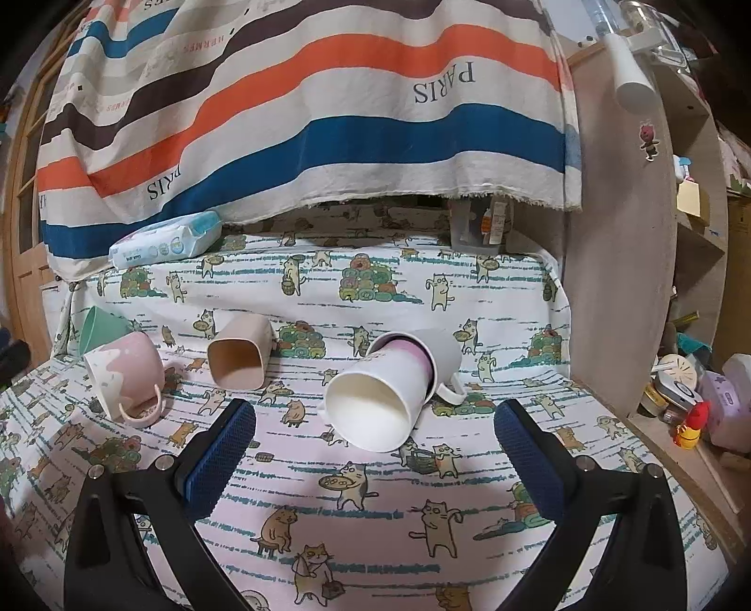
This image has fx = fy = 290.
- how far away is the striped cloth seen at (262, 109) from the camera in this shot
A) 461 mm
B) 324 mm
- B
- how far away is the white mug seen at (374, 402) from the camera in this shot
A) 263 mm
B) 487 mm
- A
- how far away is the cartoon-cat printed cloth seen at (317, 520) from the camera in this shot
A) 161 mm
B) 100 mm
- A
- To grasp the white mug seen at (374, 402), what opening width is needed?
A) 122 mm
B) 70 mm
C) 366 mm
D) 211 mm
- B
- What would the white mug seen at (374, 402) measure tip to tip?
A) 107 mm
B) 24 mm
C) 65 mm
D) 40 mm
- A
